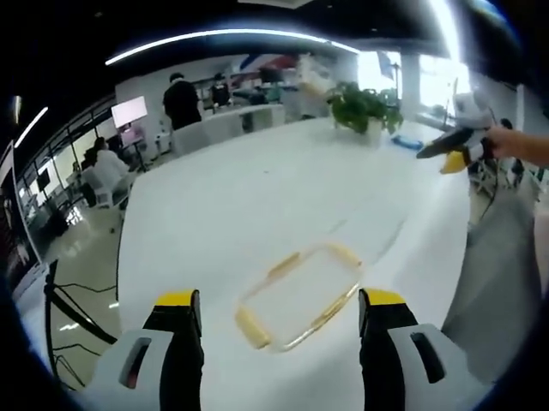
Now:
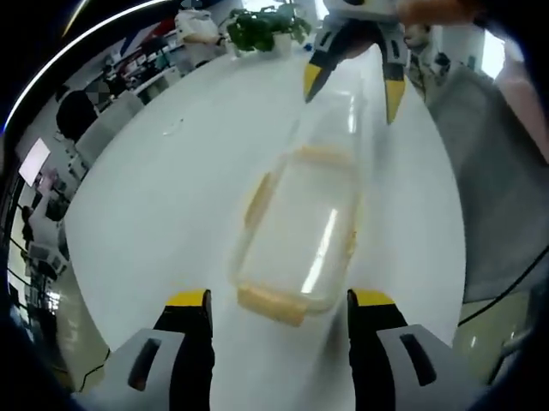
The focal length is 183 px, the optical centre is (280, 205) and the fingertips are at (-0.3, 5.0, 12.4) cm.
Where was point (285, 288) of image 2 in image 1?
[265, 322]
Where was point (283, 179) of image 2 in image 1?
[309, 260]
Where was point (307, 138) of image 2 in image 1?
[345, 237]
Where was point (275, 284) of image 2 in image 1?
[261, 318]
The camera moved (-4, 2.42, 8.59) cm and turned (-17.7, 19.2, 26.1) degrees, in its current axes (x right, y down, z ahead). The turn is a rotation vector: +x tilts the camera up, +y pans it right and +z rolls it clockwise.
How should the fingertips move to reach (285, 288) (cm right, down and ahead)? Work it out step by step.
In image 1: (265, 322)
Lens distortion: too large to triangulate
Estimated depth: about 15.9 cm
Right of the camera: about 0.5 cm
Down from the camera: about 7.7 cm
Offset = (right, down, depth) - fingertips = (0.5, 7.7, 15.9) - (-0.3, 5.0, 12.4) = (0.8, 2.7, 3.5) cm
Between the fingers? no
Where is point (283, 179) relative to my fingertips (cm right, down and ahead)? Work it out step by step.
In image 1: (309, 260)
Lens distortion: too large to triangulate
Estimated depth: about 22.6 cm
Right of the camera = (x - centre x) * depth / focal length = (283 - 280) * 22.6 / 183 = 0.4 cm
Down from the camera = (y - centre y) * depth / focal length = (179 - 205) * 22.6 / 183 = -3.2 cm
Offset = (right, down, depth) - fingertips = (0.4, -3.2, 22.6) - (-0.3, 5.0, 12.4) = (0.7, -8.2, 10.2) cm
Between the fingers? no
